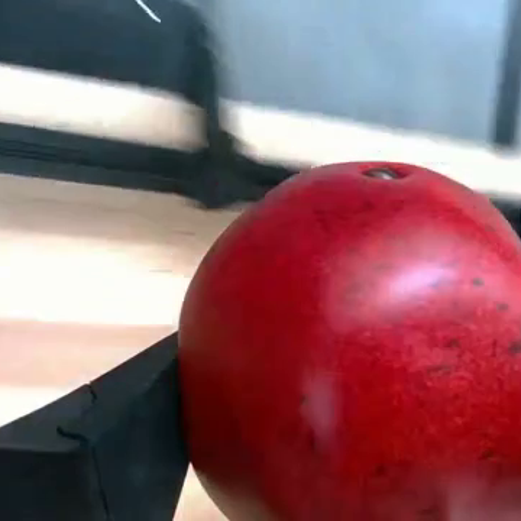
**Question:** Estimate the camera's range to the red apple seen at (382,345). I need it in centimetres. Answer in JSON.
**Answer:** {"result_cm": 6}

